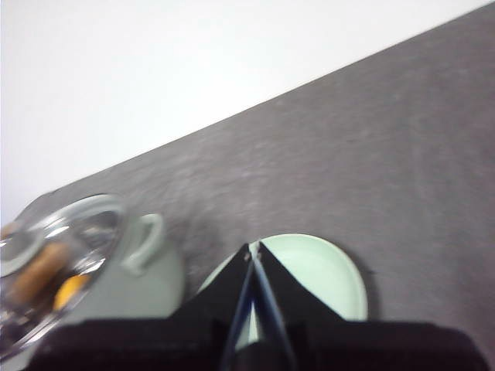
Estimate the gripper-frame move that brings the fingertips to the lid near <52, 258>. 275 mm left, then 196 mm down, then 296 mm forward
